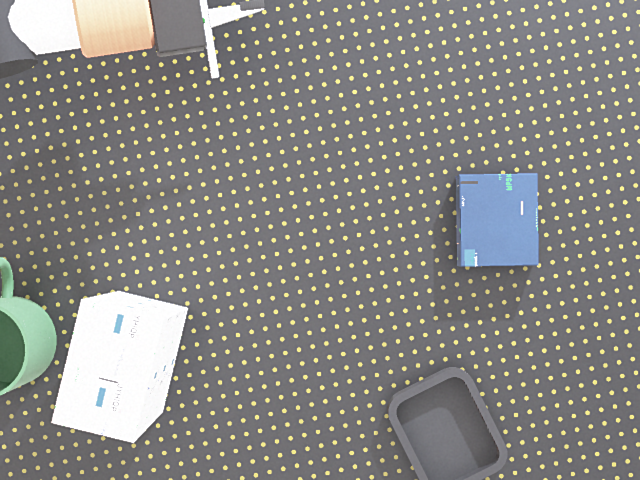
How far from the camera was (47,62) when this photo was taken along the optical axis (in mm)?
1143

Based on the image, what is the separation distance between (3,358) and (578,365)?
0.528 metres

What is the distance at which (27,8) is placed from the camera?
0.993 metres

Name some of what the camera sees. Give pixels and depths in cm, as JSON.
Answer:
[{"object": "box", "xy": [119, 365], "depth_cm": 96.2}]

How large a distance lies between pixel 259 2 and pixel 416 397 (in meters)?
0.384

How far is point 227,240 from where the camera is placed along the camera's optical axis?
44.97 inches

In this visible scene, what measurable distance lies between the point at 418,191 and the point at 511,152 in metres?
0.093

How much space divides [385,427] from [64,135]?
0.399 meters

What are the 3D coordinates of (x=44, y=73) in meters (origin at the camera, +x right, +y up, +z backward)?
(-0.254, 0.153, -1.143)

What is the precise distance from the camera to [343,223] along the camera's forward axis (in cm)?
114.2

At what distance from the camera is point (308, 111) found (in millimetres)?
1143

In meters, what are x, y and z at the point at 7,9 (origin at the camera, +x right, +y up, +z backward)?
(-0.249, 0.184, -0.990)

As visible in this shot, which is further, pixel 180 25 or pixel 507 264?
pixel 507 264

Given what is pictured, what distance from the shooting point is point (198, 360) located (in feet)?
3.746

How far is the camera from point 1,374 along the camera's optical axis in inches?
44.79

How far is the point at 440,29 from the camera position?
1.143 metres

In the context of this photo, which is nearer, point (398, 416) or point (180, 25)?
point (180, 25)
